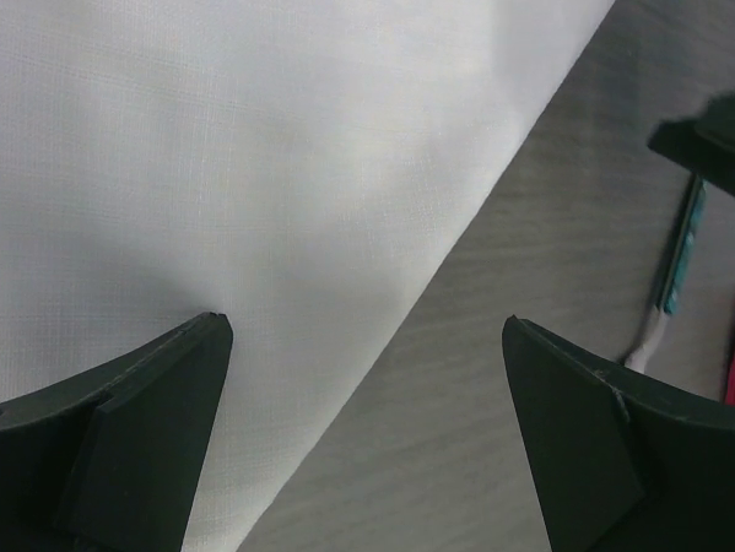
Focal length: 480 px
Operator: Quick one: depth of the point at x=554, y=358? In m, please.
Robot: about 0.109 meters
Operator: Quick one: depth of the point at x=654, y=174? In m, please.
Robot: about 0.315 meters
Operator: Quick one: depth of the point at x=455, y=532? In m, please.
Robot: about 0.221 meters
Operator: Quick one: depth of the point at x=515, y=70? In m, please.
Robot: about 0.220 meters
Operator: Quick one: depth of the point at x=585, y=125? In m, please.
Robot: about 0.266 meters
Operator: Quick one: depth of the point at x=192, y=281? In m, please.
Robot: about 0.145 meters
